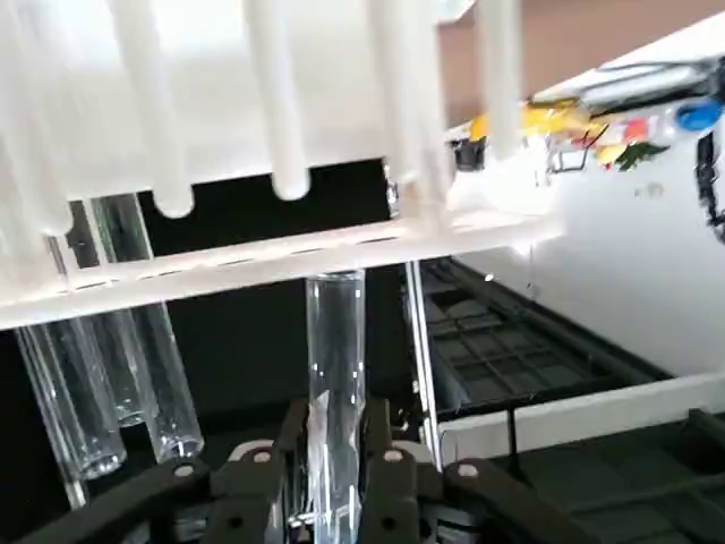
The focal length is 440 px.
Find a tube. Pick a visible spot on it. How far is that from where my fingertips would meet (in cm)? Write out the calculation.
Where the fingertips would meet: pixel (341, 420), depth ≈ 15.6 cm
Tube: pixel (335, 295), depth ≈ 13.6 cm
Ahead = object depth - fingertip depth = 13.6 - 15.6 = -2.0 cm
Right of the fingertips ≈ -0.1 cm
Down from the fingertips ≈ -4.5 cm
Distance = √(ahead² + right² + down²) = √((-2.0)² + (-0.1)² + (-4.5)²) = 4.9 cm
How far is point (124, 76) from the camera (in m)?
0.138
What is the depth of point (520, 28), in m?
0.252
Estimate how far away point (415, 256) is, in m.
0.122
